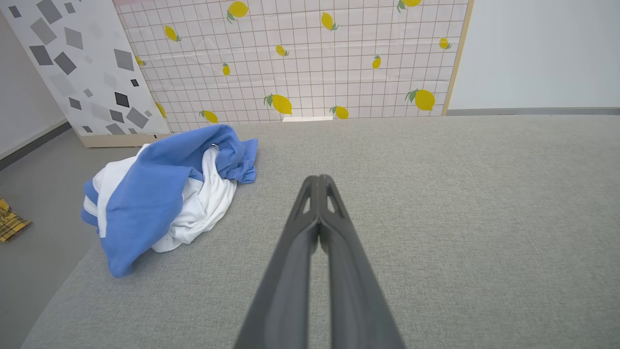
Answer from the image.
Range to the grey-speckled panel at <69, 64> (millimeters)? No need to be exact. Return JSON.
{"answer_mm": 963}

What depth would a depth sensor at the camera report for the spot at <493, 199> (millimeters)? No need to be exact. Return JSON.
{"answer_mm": 282}

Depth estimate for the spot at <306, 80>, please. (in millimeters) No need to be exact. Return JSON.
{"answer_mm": 946}

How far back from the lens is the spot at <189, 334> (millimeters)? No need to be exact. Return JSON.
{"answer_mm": 204}

